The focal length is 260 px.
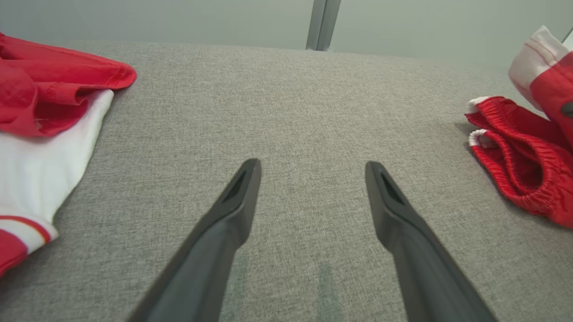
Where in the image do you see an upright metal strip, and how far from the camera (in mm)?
[327, 8], 546 mm

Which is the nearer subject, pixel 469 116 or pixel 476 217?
pixel 476 217

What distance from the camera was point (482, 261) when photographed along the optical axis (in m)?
0.145

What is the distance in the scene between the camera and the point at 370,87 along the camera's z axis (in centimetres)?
26.4

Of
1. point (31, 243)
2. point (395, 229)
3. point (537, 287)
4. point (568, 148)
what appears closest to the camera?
point (395, 229)

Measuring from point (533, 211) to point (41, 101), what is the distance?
0.329 m

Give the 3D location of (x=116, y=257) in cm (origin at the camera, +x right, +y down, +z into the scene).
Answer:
(-7.8, 4.4, 12.3)

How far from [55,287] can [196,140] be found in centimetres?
10.1

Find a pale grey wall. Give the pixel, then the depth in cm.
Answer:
(176, 2), 44.6 cm

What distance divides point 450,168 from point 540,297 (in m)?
0.096

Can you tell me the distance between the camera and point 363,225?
15.1cm

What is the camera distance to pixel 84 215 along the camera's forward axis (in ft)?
0.437

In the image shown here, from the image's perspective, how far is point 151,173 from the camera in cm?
15.5

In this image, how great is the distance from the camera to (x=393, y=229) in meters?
0.080

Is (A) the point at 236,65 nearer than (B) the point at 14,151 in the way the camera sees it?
No

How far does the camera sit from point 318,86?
9.89 inches

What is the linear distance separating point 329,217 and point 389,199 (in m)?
0.070

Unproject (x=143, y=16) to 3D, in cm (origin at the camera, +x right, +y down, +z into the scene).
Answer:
(-24.2, -24.6, 44.4)

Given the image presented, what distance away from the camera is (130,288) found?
116 millimetres
